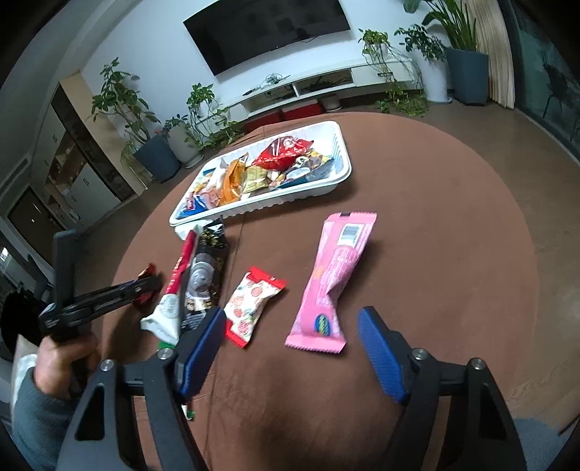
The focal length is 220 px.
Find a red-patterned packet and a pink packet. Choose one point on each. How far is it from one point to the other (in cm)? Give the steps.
Red-patterned packet: pixel (244, 308), depth: about 19.1 cm
Pink packet: pixel (317, 331), depth: about 15.3 cm
Offset across the image: about 6.1 cm
Depth offset = 19.1 - 15.3 = 3.8 cm
Total distance = sqrt(offset across the image^2 + depth offset^2) = sqrt(6.1^2 + 3.8^2) = 7.2 cm
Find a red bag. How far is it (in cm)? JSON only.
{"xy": [281, 154], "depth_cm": 27.7}
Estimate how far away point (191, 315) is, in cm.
19.3
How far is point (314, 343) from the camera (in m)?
0.153
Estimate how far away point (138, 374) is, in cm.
6.0
